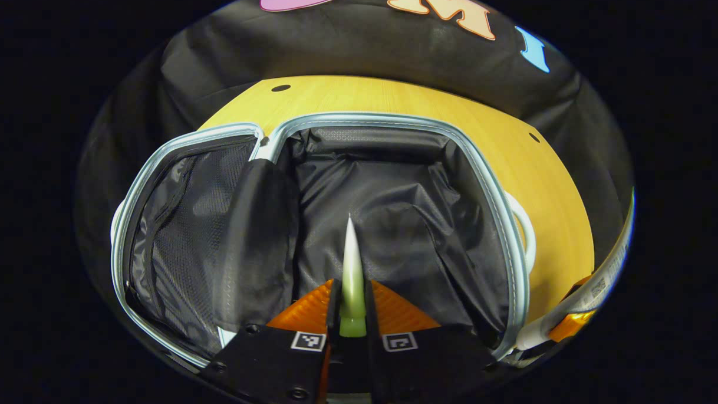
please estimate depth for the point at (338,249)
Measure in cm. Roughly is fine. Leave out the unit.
18
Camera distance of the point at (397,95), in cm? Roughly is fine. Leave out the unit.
40
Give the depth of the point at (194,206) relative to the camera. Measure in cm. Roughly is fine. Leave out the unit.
16
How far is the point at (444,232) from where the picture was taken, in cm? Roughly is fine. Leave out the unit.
20
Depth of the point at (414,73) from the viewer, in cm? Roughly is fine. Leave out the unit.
44
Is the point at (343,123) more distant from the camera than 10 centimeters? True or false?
true
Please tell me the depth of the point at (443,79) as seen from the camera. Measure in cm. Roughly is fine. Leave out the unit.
44
